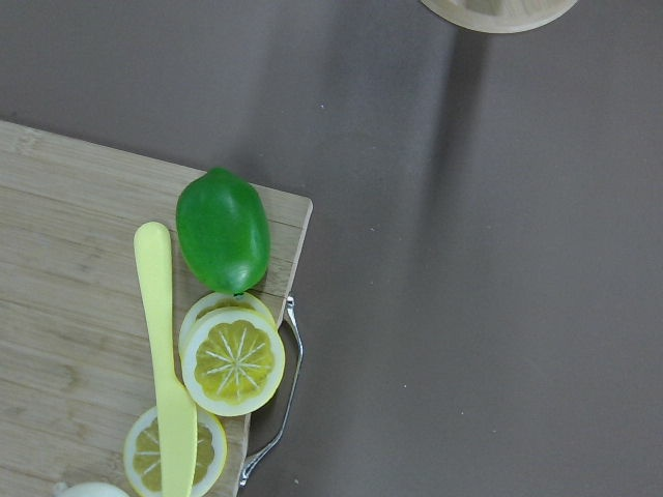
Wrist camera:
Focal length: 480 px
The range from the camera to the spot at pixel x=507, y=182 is 32.5 centimetres.
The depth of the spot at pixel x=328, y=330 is 30.9 centimetres.
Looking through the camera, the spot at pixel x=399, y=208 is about 32.2 centimetres away.
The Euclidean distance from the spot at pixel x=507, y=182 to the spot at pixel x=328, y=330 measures 15.6 centimetres.
